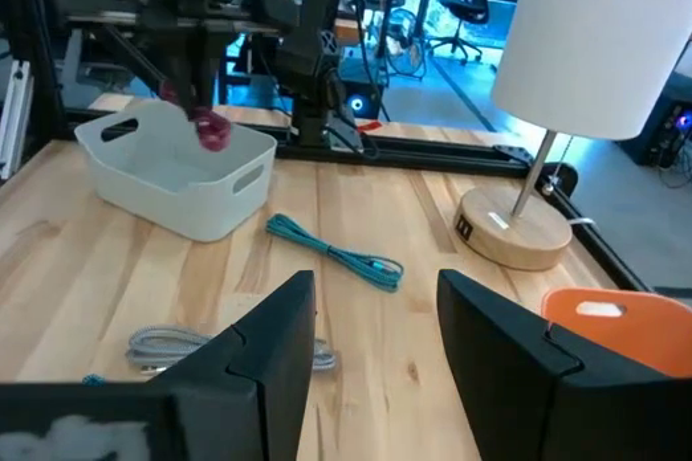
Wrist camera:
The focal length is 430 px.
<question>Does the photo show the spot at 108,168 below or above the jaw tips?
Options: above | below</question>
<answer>above</answer>
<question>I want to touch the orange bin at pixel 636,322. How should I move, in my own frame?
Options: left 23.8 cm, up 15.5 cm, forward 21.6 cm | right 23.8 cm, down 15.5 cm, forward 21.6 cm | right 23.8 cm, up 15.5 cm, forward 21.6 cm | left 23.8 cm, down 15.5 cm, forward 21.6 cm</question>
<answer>right 23.8 cm, down 15.5 cm, forward 21.6 cm</answer>
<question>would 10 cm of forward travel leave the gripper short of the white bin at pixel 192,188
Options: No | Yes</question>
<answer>Yes</answer>
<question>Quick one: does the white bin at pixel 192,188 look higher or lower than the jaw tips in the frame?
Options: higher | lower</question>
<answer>higher</answer>
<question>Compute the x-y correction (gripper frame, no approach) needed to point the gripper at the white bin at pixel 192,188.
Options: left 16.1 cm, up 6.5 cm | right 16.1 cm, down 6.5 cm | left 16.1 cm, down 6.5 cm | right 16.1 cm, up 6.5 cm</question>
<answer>left 16.1 cm, down 6.5 cm</answer>
